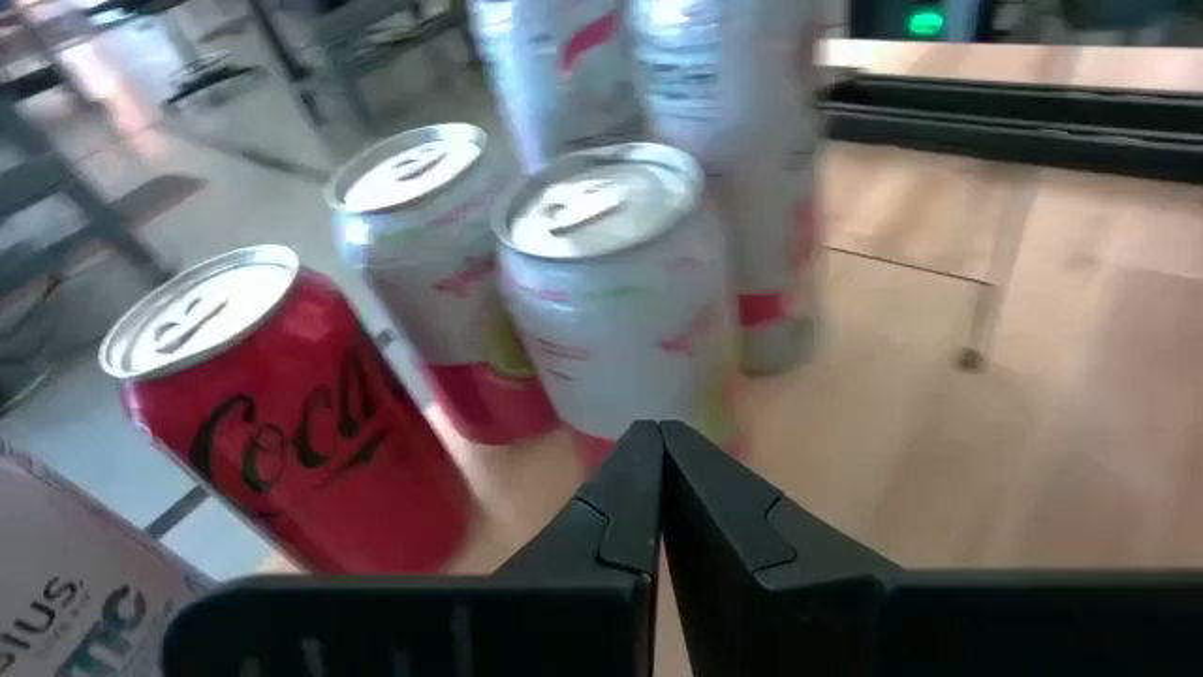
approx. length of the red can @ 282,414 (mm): 129
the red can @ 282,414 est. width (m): 0.059
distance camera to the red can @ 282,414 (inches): 6.2
